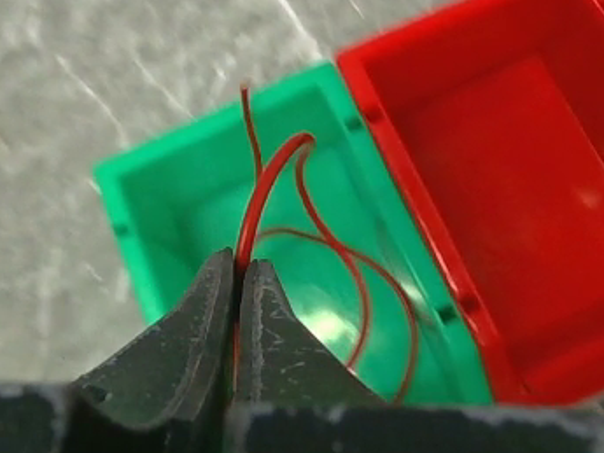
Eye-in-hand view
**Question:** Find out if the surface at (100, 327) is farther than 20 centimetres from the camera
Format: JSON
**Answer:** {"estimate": true}

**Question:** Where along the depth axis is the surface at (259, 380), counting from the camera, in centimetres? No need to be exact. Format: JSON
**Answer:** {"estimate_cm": 8}

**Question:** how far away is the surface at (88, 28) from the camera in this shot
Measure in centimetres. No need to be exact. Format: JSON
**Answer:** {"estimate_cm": 41}

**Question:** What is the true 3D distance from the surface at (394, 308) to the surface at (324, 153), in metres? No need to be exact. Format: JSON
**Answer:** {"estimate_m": 0.09}

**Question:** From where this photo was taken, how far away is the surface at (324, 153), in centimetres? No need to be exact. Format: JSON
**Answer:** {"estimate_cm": 37}

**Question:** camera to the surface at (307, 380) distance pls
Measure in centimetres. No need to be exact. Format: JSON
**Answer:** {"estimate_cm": 8}

